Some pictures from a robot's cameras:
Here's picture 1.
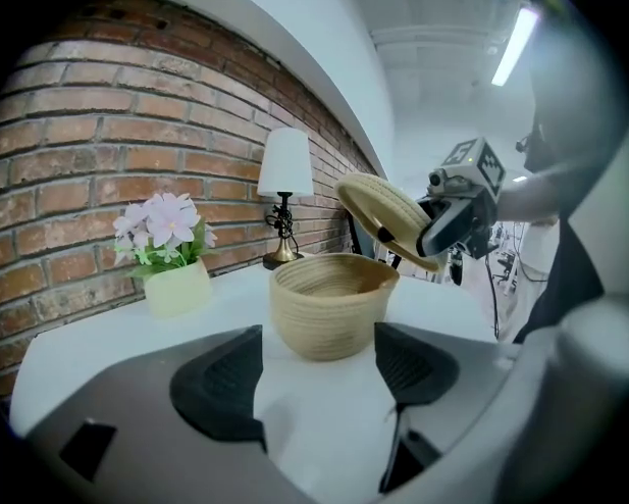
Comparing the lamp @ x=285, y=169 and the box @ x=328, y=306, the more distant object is the lamp.
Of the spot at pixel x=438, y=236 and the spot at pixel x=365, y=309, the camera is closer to the spot at pixel x=438, y=236.
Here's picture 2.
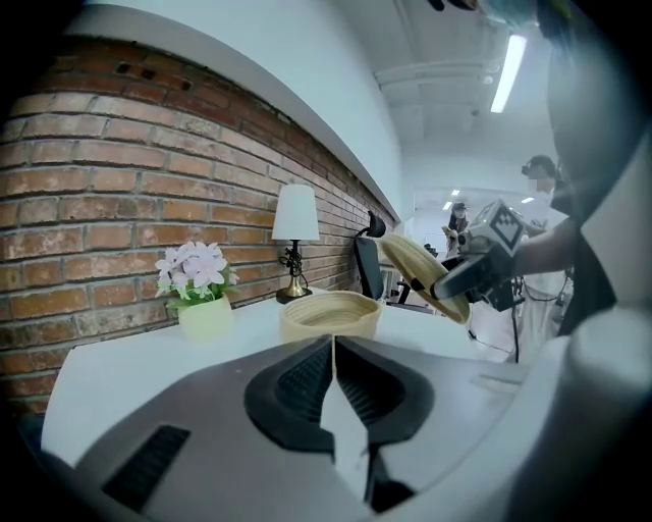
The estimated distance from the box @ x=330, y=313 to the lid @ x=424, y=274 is 23.7 centimeters.
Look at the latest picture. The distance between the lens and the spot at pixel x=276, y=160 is 49.9 centimeters.
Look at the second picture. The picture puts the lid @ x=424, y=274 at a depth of 20.3 centimeters.
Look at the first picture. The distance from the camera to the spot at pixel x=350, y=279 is 30.8 centimeters.
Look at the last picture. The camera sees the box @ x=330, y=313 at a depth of 36.5 centimeters.
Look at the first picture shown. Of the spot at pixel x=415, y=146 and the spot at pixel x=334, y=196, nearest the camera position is the spot at pixel x=334, y=196.
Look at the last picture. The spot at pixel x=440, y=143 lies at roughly 207.4 centimeters from the camera.
